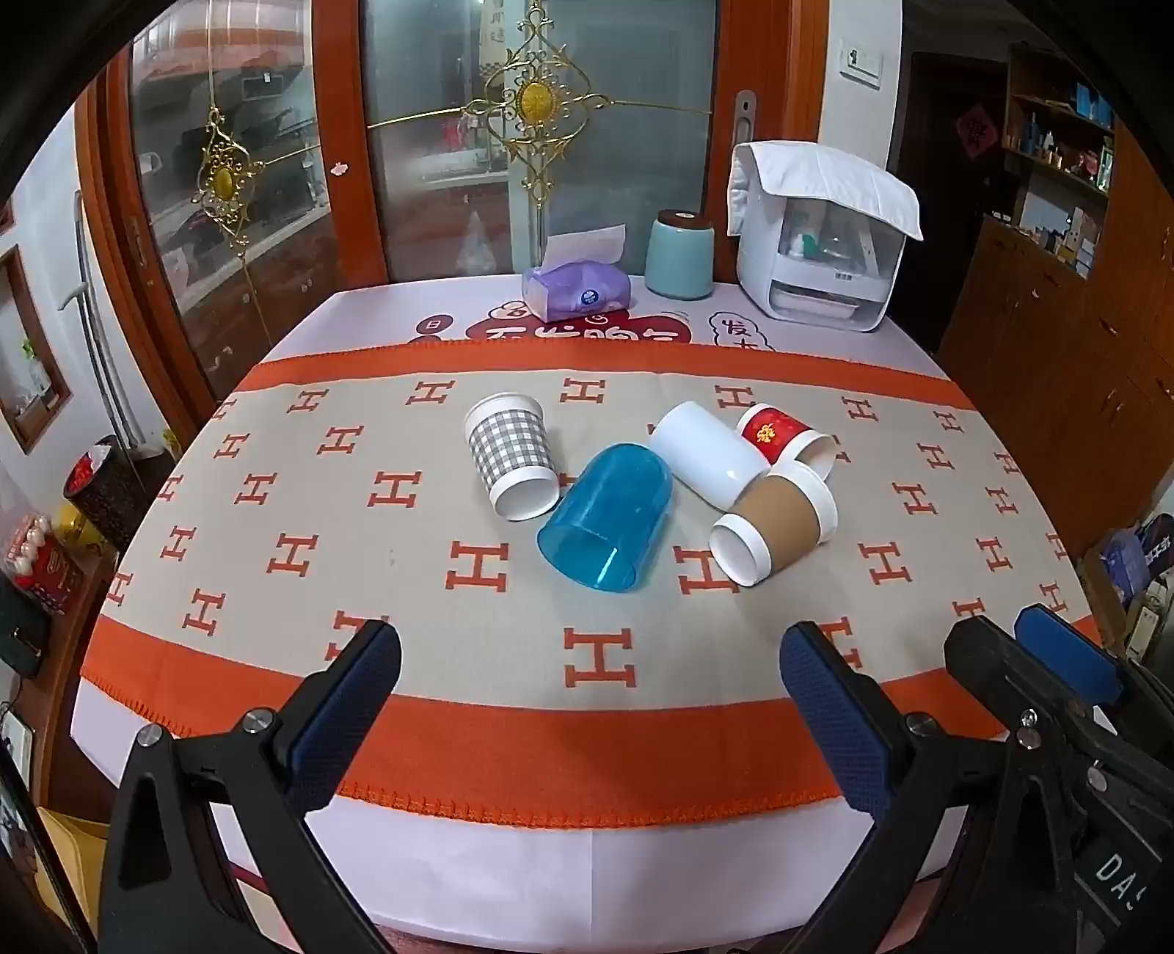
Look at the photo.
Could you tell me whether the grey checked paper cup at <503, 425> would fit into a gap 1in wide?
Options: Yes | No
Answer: No
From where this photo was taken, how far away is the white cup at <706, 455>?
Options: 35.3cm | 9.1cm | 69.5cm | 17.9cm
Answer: 35.3cm
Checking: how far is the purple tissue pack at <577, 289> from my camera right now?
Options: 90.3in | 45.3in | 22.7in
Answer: 22.7in
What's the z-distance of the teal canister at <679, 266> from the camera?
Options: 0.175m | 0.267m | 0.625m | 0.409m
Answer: 0.625m
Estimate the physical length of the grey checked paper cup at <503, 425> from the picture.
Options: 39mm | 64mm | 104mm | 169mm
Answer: 104mm
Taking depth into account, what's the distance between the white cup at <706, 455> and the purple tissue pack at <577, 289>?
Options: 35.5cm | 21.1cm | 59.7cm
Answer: 35.5cm
